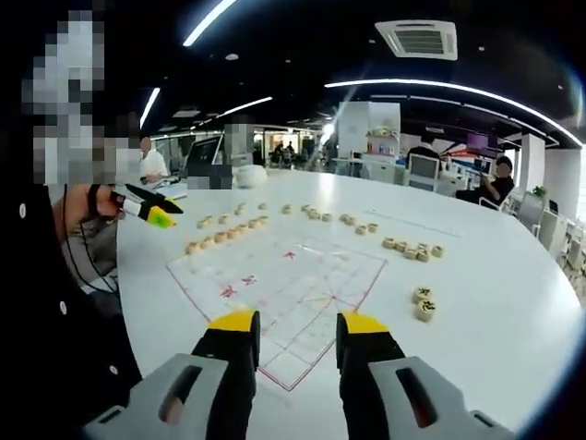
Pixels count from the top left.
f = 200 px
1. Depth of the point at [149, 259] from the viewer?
0.3 metres
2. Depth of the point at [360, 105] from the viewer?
4.1 metres
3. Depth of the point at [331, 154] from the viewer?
4.9 metres
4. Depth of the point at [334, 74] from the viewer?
3.1 metres
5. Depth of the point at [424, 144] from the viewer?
2.1 metres
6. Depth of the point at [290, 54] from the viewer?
2.4 metres
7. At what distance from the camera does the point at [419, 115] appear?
4.1 metres
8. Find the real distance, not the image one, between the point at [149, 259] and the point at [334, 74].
4.3 metres
